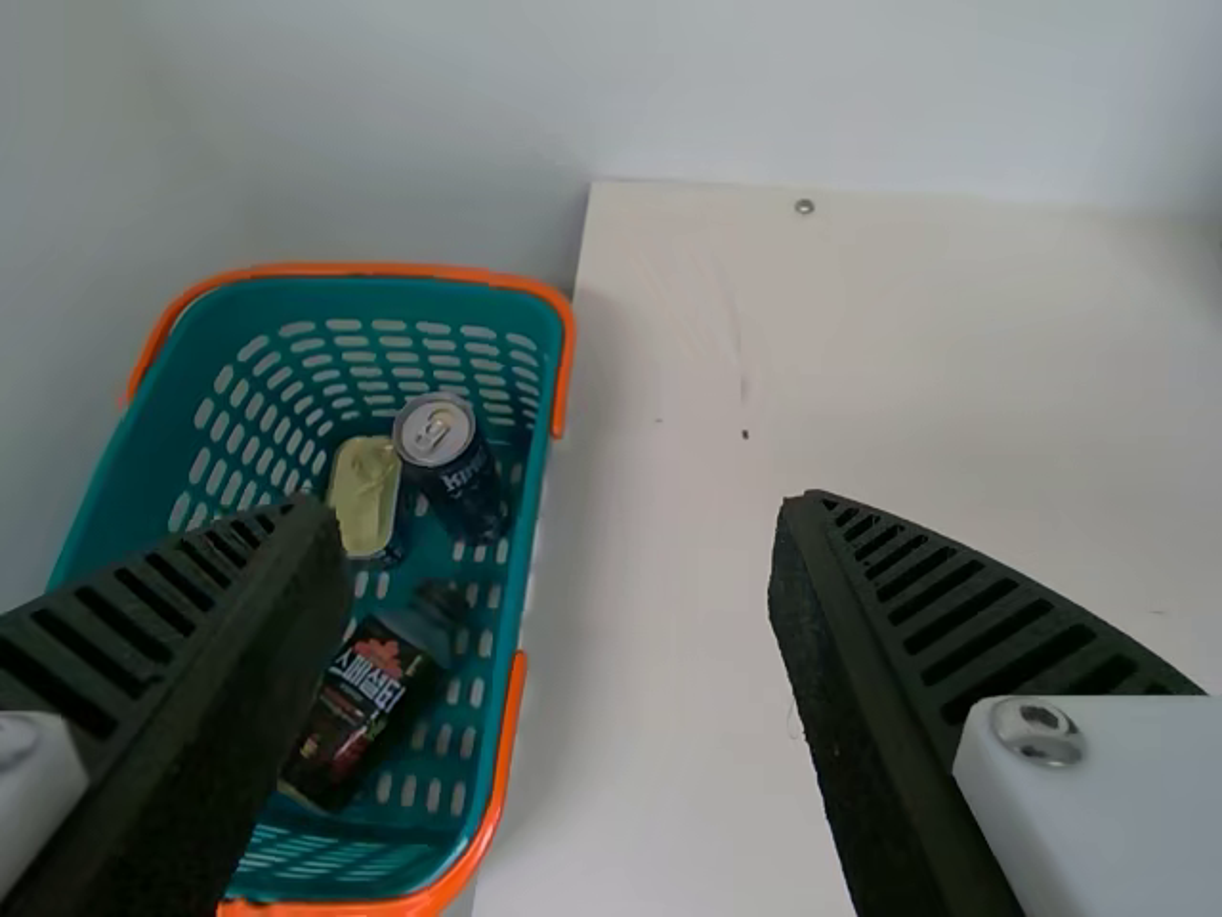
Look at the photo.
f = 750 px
Which border of the image, right or left, is nearer to the basket at pixel (287,362)?
left

Which half of the picture would contain the part of the basket at pixel (287,362), right or left, after a flip that keeps the left and right edges where they are?
left

